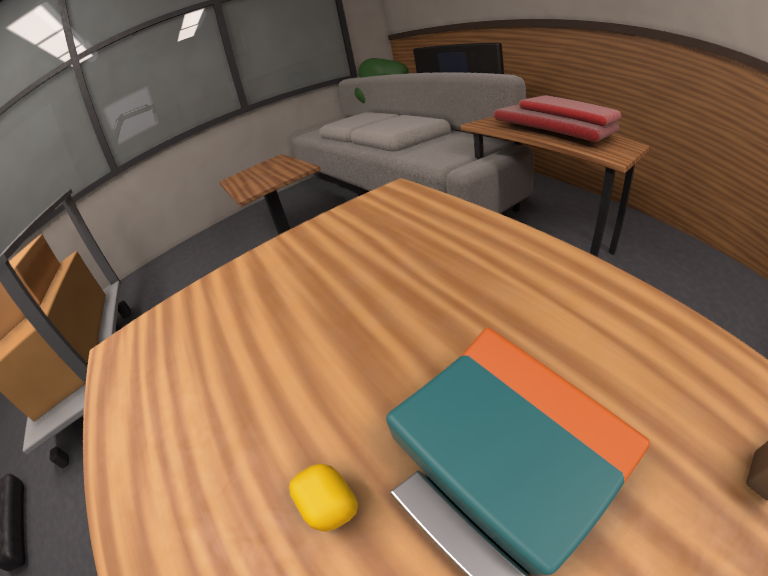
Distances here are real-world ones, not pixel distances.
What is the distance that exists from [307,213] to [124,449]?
2317 millimetres

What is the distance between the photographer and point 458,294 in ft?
1.466

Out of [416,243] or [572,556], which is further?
[416,243]

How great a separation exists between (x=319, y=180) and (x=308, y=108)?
2.384 ft

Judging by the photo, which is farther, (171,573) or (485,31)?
(485,31)

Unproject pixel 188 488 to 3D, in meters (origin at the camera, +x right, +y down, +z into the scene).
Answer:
(-0.220, 0.225, 0.275)

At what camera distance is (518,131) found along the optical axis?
131.2 cm

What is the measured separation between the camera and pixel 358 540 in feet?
0.752

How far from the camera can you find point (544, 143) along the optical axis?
45.99 inches

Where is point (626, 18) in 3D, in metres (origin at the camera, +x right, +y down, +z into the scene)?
(1.486, -1.651, 1.123)

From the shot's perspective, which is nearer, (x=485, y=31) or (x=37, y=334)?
(x=37, y=334)

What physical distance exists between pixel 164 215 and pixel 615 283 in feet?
10.135

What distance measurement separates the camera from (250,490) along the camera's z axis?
0.274 meters

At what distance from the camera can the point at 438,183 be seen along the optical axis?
1498mm

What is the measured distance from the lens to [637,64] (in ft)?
4.145

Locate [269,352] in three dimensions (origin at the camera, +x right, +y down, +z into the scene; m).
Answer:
(-0.155, 0.087, 0.421)

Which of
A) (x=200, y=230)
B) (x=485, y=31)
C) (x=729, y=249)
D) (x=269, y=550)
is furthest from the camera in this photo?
(x=200, y=230)

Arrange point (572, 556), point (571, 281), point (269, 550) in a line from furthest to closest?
point (571, 281)
point (269, 550)
point (572, 556)

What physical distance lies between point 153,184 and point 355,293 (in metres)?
2.729

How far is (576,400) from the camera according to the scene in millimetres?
237

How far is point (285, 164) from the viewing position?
6.299 ft

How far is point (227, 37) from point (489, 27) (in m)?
2.129

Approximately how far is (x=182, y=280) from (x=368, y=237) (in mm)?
2058
